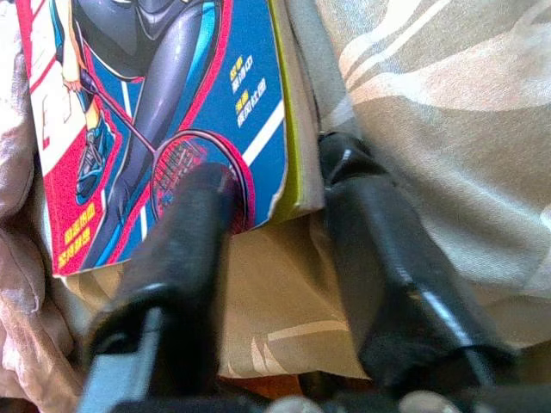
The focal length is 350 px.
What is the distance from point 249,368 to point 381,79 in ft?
0.413

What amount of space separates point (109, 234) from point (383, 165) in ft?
0.394

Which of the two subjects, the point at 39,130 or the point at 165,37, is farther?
the point at 39,130

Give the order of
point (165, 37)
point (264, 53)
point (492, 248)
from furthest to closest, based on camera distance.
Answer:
1. point (165, 37)
2. point (264, 53)
3. point (492, 248)

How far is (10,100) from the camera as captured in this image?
181 millimetres

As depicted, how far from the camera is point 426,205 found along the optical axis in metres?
0.083

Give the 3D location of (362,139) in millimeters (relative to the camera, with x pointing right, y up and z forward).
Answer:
(25, 18, 96)

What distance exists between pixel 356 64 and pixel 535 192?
0.051m

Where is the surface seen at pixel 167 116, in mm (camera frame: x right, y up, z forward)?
(-39, 32, 124)

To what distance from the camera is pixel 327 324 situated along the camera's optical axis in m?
0.119

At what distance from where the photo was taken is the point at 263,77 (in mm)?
98

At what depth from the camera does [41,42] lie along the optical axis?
0.178 meters

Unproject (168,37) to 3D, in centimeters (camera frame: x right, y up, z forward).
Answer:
(-3.8, 6.0, 12.2)

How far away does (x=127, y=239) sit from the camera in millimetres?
141

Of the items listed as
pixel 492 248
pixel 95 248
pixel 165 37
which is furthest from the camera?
pixel 95 248

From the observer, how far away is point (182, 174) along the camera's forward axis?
0.377 ft

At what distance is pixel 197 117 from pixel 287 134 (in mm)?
39

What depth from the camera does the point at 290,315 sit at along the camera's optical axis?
126 mm

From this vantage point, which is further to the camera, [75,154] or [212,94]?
[75,154]

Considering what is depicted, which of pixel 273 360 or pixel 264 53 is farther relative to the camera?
pixel 273 360

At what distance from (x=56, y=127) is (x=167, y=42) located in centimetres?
9.4

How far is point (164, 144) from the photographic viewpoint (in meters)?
0.125

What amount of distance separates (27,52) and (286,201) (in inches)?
7.15
